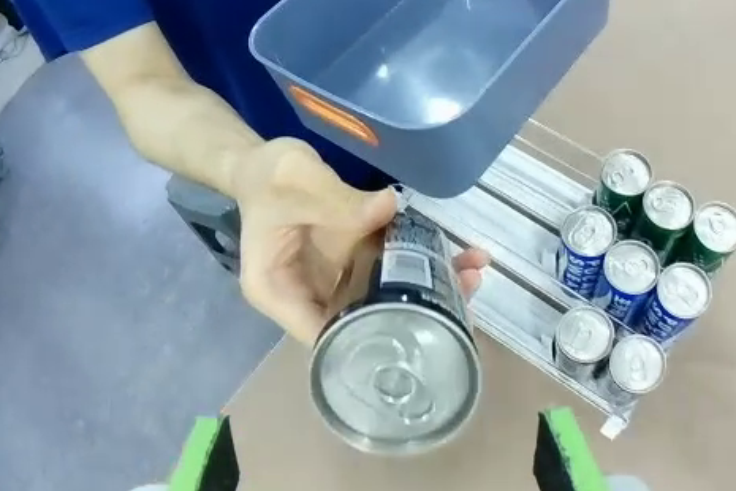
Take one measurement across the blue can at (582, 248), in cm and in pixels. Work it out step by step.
True size ≈ 4.3 cm
Endpoints: (561, 240), (604, 257)
Apparent size = sqrt((604 - 561)^2 + (257 - 240)^2) = 46 px
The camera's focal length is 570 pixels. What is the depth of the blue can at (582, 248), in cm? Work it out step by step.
Depth = focal length * true size / apparent size = 570 * 4.3 / 46 = 53.3 cm
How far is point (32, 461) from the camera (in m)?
1.661
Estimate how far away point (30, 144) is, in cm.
235.3
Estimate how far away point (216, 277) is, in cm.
180.8
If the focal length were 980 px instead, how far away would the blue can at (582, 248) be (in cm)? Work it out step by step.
Depth = focal length * true size / apparent size = 980 * 4.3 / 46 = 91.6 cm
